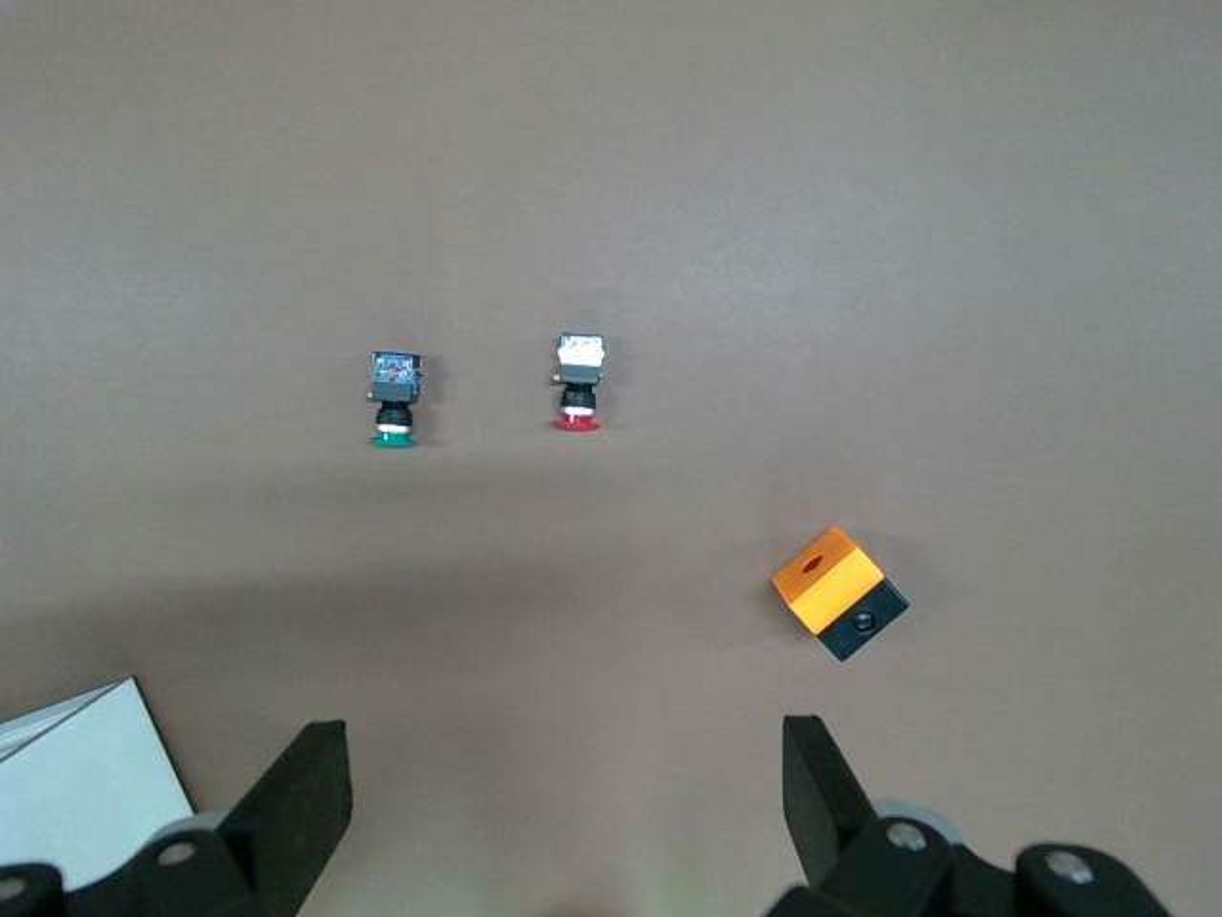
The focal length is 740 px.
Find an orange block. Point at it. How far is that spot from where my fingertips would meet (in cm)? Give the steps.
Where the fingertips would meet: at (566, 730), depth ≈ 16.4 cm
Orange block: at (825, 581), depth ≈ 57.2 cm
Forward = object depth − fingertip depth = 57.2 − 16.4 = 40.8 cm
Right of the fingertips ≈ 17.4 cm
Down from the fingertips ≈ 3.3 cm
Distance = √(forward² + right² + down²) = √(40.8² + 17.4² + 3.3²) = 44.5 cm
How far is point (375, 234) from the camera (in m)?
0.615
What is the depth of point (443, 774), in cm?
68.4
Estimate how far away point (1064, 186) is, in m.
0.599
